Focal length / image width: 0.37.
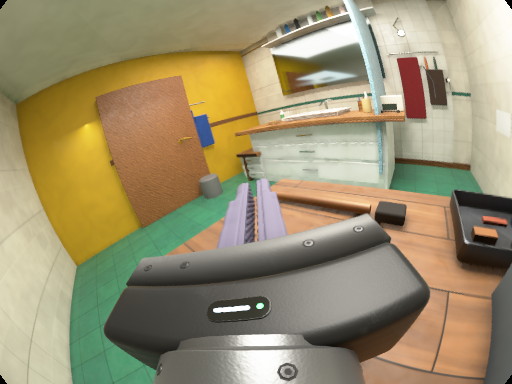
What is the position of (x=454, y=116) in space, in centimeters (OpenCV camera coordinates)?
(272.6, -103.7, 141.0)

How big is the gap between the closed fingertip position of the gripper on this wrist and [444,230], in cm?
30.6

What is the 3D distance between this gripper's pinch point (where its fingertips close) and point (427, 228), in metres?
0.283

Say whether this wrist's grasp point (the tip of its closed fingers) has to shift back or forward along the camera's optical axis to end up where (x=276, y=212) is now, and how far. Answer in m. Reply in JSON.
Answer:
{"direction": "back", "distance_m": 0.071}

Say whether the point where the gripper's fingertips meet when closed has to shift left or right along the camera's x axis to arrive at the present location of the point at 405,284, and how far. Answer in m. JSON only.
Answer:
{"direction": "right", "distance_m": 0.041}

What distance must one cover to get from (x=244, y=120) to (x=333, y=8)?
9.248 feet

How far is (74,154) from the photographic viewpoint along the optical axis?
68.23 inches

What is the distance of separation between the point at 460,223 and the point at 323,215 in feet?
0.814

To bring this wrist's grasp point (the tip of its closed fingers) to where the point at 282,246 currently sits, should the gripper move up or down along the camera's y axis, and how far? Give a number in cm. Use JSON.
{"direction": "down", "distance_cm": 2.0}

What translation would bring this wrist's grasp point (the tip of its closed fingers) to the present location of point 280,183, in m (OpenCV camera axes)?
(0.071, -0.025, 0.358)

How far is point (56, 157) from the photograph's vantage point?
152.8cm

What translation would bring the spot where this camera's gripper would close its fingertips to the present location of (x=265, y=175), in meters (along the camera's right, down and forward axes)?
(0.149, -0.258, 2.764)

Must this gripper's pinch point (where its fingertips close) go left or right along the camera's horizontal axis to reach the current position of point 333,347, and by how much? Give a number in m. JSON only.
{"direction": "right", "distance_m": 0.018}

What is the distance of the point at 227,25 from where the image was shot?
82.64 inches

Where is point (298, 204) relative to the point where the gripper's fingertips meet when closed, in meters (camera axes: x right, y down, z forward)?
(0.093, 0.027, 0.220)

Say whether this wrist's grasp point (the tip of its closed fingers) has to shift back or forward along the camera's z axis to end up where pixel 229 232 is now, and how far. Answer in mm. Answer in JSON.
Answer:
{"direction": "back", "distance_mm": 79}

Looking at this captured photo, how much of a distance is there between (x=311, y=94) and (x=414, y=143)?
1909mm

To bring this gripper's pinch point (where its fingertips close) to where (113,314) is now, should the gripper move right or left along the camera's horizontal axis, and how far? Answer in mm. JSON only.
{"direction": "left", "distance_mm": 53}

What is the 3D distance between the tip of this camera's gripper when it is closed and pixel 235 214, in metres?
0.064

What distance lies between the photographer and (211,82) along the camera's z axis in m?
3.110
